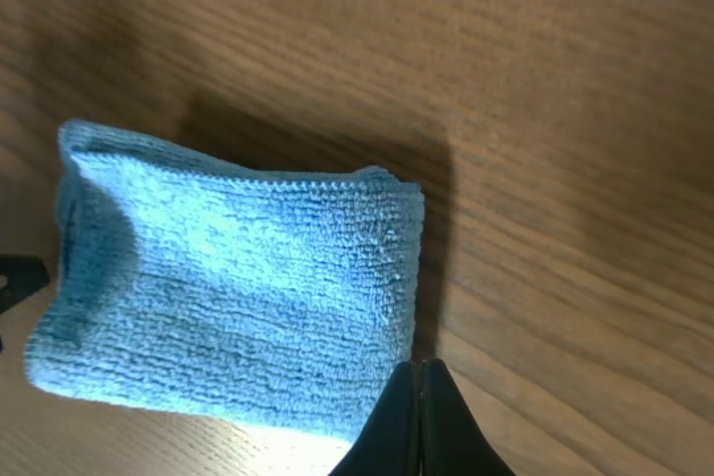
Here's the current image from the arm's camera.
1. How wide must the gripper open to fit around the cloth, in inches?
3.6
2. What size is the cloth along its longest edge, in inches?
5.7
3. How far away does the cloth sit from the point where this was shot, in inches?
6.4
